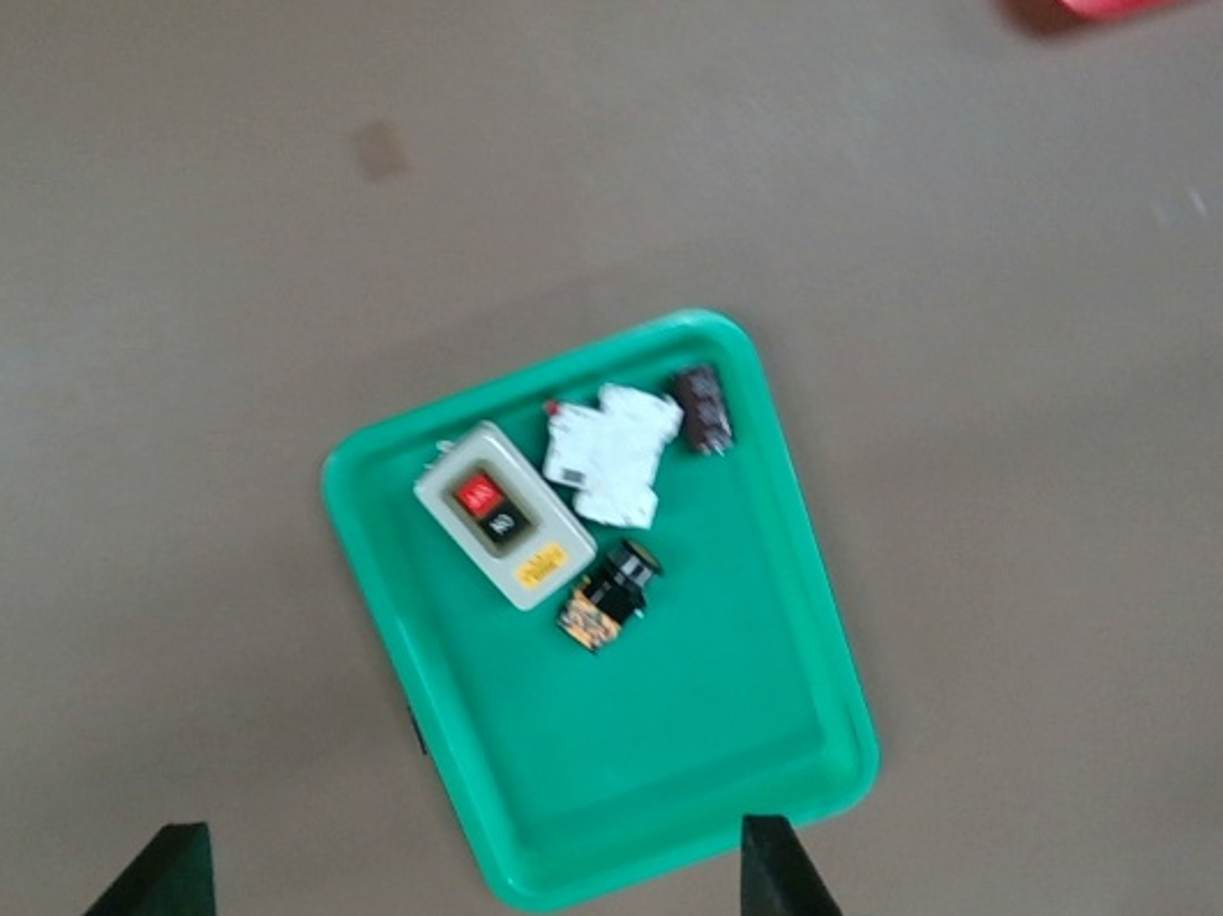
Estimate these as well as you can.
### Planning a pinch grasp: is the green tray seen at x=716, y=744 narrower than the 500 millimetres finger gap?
yes

